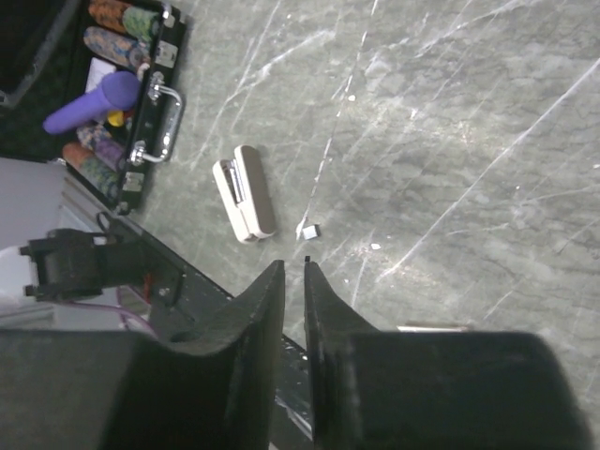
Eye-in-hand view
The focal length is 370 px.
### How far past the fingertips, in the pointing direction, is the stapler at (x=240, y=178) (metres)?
Around 0.212 metres to go.

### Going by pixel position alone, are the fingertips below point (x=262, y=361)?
No.

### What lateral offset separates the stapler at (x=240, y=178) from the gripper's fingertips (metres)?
Approximately 0.069 metres left.

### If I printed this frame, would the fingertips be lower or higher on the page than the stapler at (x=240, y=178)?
The fingertips are lower in the frame.

